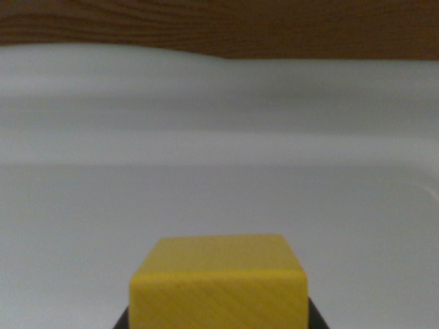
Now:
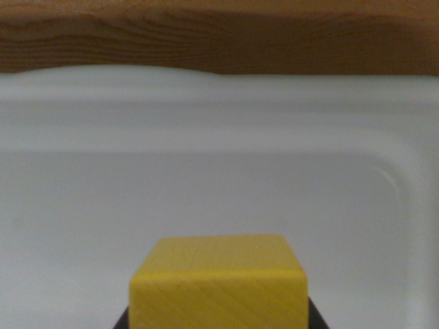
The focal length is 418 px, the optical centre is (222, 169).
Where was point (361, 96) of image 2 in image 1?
[403, 93]
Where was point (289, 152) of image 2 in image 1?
[310, 164]
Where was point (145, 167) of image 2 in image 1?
[125, 183]
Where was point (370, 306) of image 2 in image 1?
out of view
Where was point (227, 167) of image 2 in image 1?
[230, 183]
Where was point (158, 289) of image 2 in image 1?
moved
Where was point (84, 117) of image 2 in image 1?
[45, 119]
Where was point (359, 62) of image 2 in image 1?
[400, 49]
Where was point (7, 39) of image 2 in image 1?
out of view
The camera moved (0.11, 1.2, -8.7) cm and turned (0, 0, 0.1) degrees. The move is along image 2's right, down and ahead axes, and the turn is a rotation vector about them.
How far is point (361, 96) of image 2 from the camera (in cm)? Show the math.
Same point in image 1: (403, 93)
Lens distortion: small
With the camera's turn undone = (403, 93) rotated by (0, 0, -0.1) degrees = (403, 93)
Parallax in x = 403 − 361 = 42 px
Pixels from centre = 403 − 222 = 181 px
Depth = (focal length × move right − pixels from centre × move ahead) / parallax = (418 × 0.11 − 181 × (-8.7)) / 42 = (45.98 − (-1574.7)) / 42 = 1620.68 / 42 = 38.6 cm
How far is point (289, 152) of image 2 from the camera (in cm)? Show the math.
Same point in image 1: (310, 164)
Lens distortion: small
With the camera's turn undone = (310, 164) rotated by (0, 0, -0.1) degrees = (310, 164)
Parallax in x = 310 − 289 = 21 px
Pixels from centre = 310 − 222 = 88 px
Depth = (focal length × move right − pixels from centre × move ahead) / parallax = (418 × 0.11 − 88 × (-8.7)) / 21 = (45.98 − (-765.6)) / 21 = 811.58 / 21 = 38.6 cm
